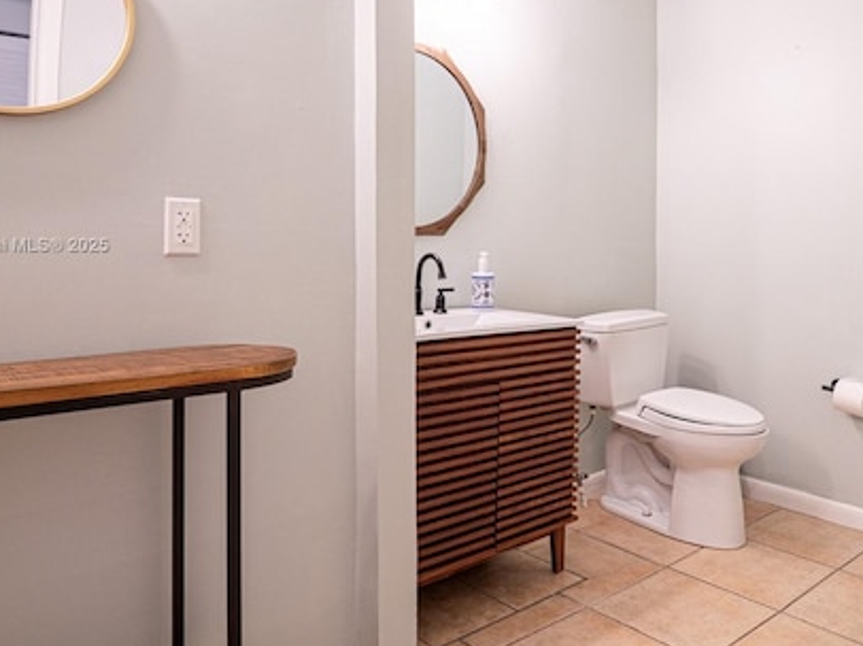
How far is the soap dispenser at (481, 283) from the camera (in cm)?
277.1
